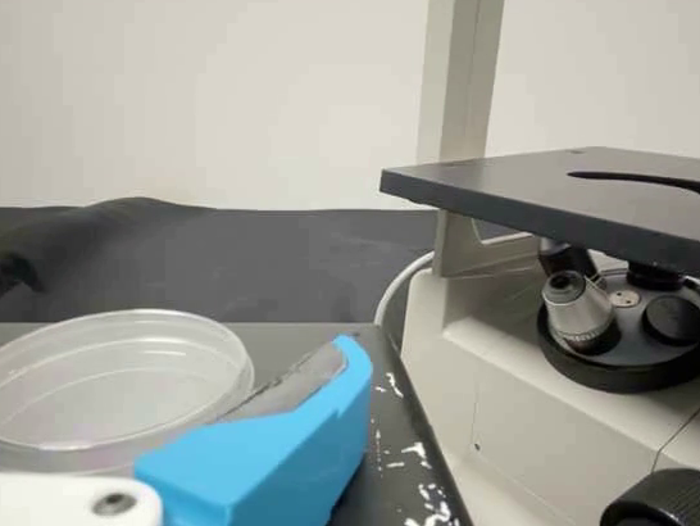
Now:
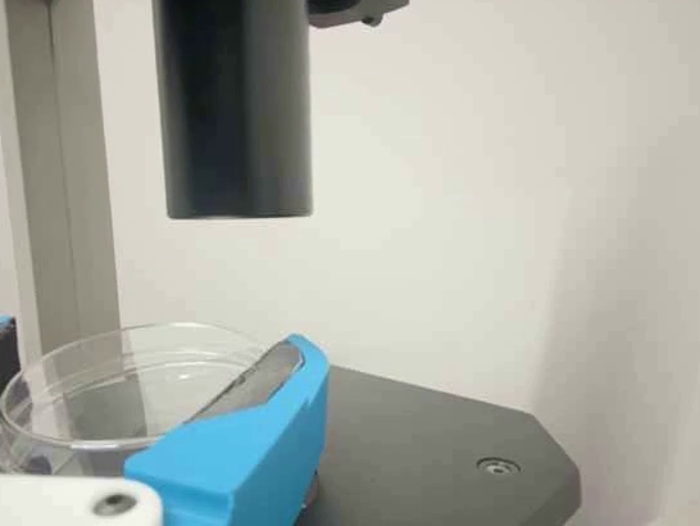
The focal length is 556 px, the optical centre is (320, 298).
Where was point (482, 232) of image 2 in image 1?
out of view
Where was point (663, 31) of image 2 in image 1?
out of view
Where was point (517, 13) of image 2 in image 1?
out of view
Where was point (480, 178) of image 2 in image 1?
out of view
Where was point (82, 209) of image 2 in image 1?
[476, 51]
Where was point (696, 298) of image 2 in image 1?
out of view
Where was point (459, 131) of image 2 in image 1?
out of view
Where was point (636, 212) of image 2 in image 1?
out of view
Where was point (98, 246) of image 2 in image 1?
[477, 86]
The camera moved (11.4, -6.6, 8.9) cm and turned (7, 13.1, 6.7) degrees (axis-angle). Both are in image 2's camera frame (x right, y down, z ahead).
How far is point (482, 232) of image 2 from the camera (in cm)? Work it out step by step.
Same point in image 1: out of view, so can't triangulate
Estimated depth ≈ 42.4 cm
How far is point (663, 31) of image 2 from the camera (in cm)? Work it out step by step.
Same point in image 1: out of view, so can't triangulate
Estimated depth ≈ 33.5 cm
